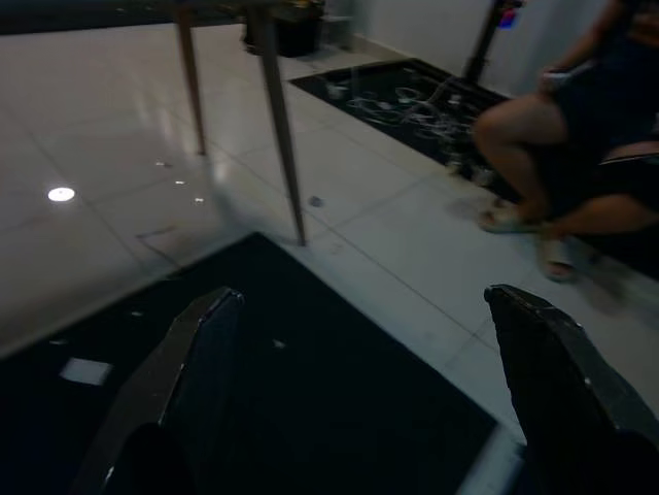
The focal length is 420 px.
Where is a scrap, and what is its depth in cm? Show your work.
Location: (85, 372)
Edge pixels: (63, 368), (107, 375)
Size in the image = √((107 - 63)² + (375 - 368)²) = 45 px
Physical size ≈ 9.5 cm
Distance from the camera = focal length · physical size / size in the image = 420 · 9.5 / 45 = 88.7 cm
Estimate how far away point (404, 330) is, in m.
1.082
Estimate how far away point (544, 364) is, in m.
0.084
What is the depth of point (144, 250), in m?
1.154
